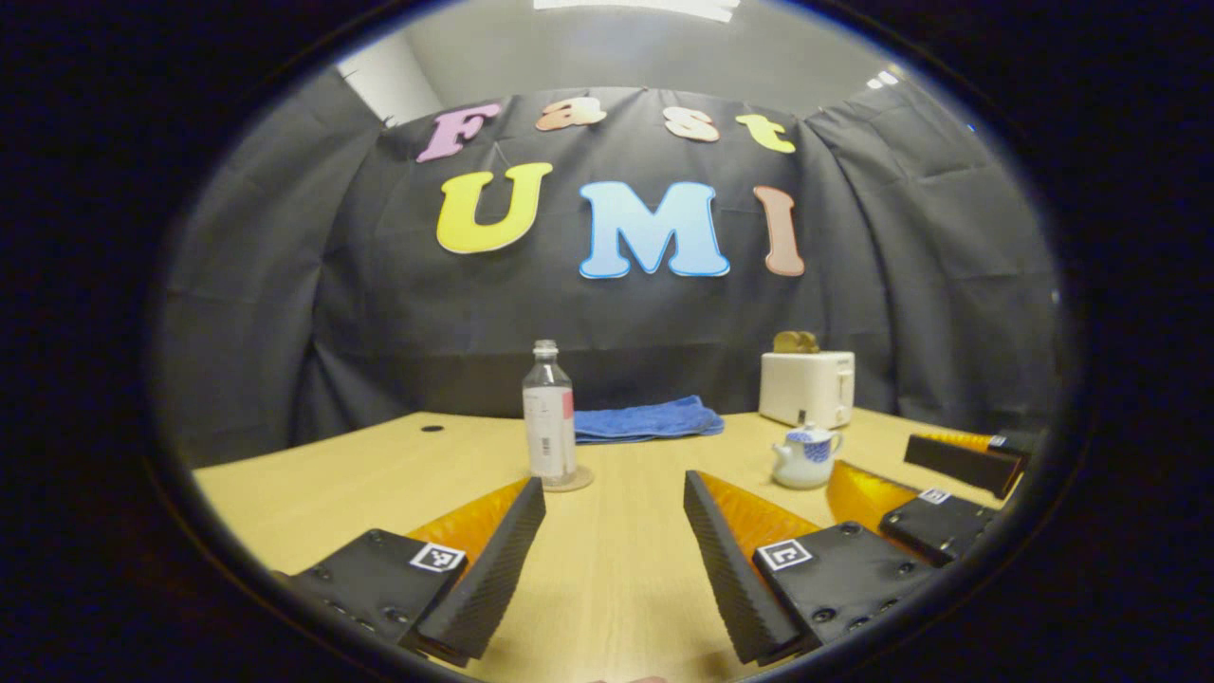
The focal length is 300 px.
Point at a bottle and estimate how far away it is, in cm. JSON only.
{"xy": [545, 382], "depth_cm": 35.2}
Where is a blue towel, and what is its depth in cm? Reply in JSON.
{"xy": [680, 418], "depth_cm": 62.9}
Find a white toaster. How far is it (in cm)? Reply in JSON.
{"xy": [807, 385], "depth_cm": 51.8}
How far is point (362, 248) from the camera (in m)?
0.65
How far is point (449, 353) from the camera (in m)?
0.68
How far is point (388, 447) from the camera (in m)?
0.44
